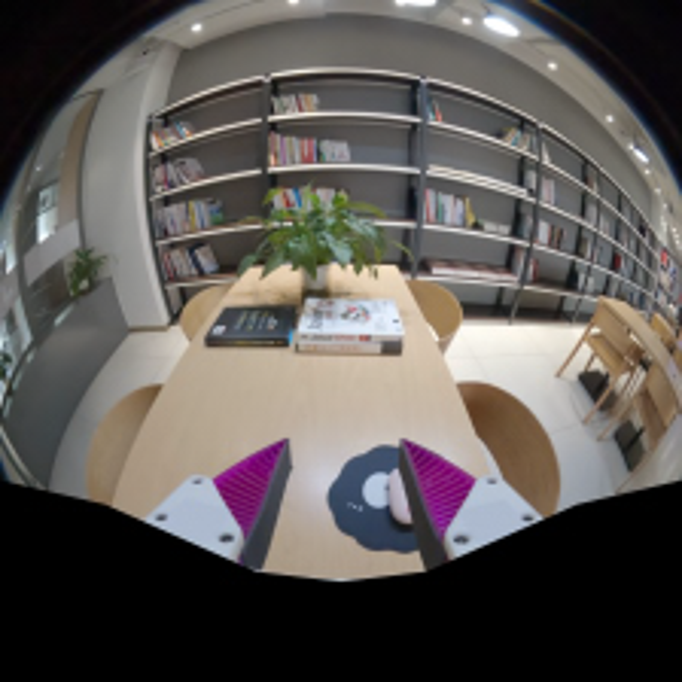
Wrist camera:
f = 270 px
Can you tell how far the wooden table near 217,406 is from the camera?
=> Around 20.1 in
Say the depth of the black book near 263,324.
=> Around 28.3 in
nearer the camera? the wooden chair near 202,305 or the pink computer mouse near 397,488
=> The pink computer mouse
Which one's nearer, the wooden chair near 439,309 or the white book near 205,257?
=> The wooden chair
